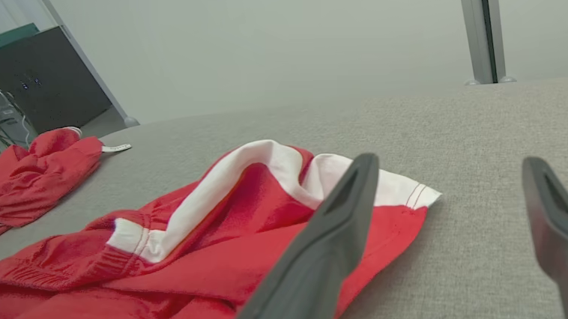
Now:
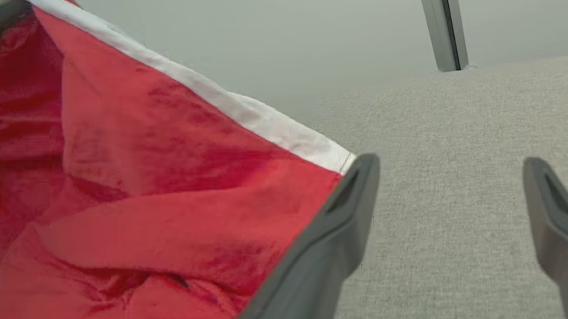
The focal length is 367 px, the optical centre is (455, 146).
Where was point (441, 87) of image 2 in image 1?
[486, 99]
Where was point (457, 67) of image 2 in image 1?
[494, 79]
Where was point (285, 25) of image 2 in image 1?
[328, 30]
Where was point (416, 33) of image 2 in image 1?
[455, 43]
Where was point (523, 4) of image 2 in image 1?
[565, 19]
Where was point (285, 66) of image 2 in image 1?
[325, 70]
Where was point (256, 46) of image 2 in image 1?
[298, 50]
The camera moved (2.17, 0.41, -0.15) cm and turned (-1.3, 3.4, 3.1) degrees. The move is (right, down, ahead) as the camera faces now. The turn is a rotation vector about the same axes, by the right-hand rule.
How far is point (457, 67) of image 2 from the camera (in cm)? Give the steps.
In image 1: (494, 79)
Lens distortion: small
Without the rotation = (494, 79) rotated by (1.3, -3.4, -3.1) degrees = (468, 69)
Shift in x = 468 - 457 = 11 px
Pixels from centre = 468 - 455 = 13 px
Depth = (focal length · move right - pixels from centre · move ahead) / shift = (367 · 2.17 - 13 · (-0.15)) / 11 = (796.39 - (-1.95)) / 11 = 798.34 / 11 = 72.6 cm
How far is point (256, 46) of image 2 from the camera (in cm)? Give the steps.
In image 1: (298, 50)
Lens distortion: small
Without the rotation = (298, 50) rotated by (1.3, -3.4, -3.1) degrees = (265, 48)
Shift in x = 265 - 256 = 9 px, too small to triangulate
Depth by eye ≈ 73.0 cm
